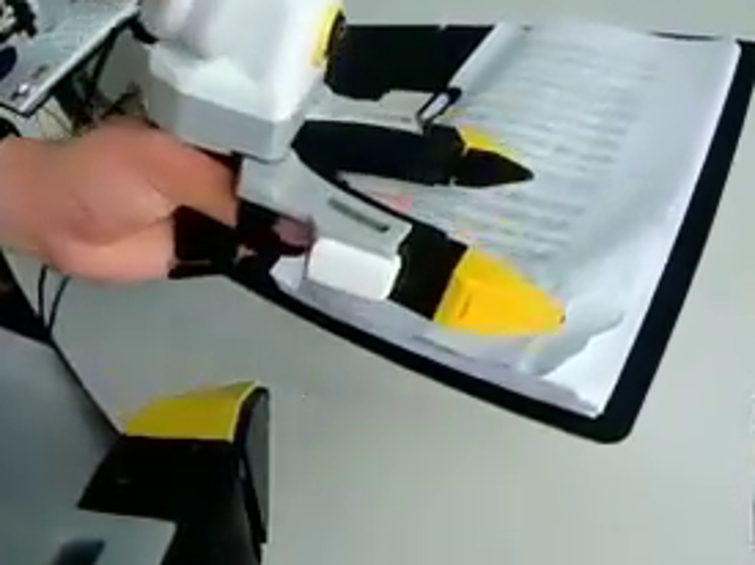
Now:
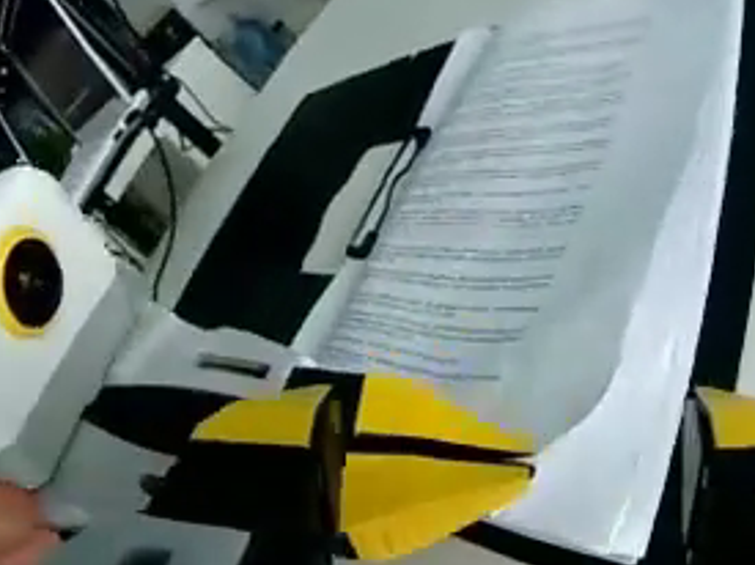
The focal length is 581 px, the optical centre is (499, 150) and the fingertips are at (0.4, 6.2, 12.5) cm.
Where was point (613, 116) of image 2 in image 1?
[625, 129]
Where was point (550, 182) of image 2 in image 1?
[571, 160]
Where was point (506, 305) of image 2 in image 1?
[534, 235]
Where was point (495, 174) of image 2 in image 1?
[526, 139]
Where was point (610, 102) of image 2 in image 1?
[623, 119]
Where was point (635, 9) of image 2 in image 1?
[649, 54]
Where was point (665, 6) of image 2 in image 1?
[673, 60]
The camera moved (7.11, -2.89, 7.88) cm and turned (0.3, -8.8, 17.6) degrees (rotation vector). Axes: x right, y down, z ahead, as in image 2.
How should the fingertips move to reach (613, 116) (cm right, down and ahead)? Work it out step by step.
In image 1: (625, 129)
Lens distortion: small
Without the rotation = (625, 129) rotated by (-0.3, 8.8, -17.6) degrees = (708, 78)
Shift in x = 708 − 613 = 95 px
Pixels from centre = 708 − 499 = 209 px
Depth = (focal length × move right − pixels from centre × move ahead) ÷ shift = (581 × 7.11 − 209 × 7.88) ÷ 95 = (4130.91 − 1646.92) ÷ 95 = 2483.99 ÷ 95 = 26.1 cm
Right of the camera = (x − centre x) × depth ÷ focal length = (613 − 499) × 26.1 ÷ 581 = 5.1 cm
Down from the camera = (y − centre y) × depth ÷ focal length = (116 − 150) × 26.1 ÷ 581 = -1.5 cm
From the fingertips = (right, down, depth) − fingertips = (5.1, -1.5, 26.1) − (0.4, 6.2, 12.5) = (4.7, -7.7, 13.6) cm
Is that point where the fingertips would close? no
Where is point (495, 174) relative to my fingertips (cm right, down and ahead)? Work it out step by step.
In image 1: (526, 139)
Lens distortion: small
Without the rotation = (526, 139) rotated by (-0.3, 8.8, -17.6) degrees = (611, 120)
Shift in x = 611 − 495 = 116 px
Pixels from centre = 611 − 499 = 112 px
Depth = (focal length × move right − pixels from centre × move ahead) ÷ shift = (581 × 7.11 − 112 × 7.88) ÷ 116 = (4130.91 − 882.56) ÷ 116 = 3248.35 ÷ 116 = 28.0 cm
Right of the camera = (x − centre x) × depth ÷ focal length = (495 − 499) × 28.0 ÷ 581 = -0.2 cm
Down from the camera = (y − centre y) × depth ÷ focal length = (174 − 150) × 28.0 ÷ 581 = 1.2 cm
From the fingertips = (right, down, depth) − fingertips = (-0.2, 1.2, 28.0) − (0.4, 6.2, 12.5) = (-0.6, -5.0, 15.5) cm
Is that point where the fingertips would close? no
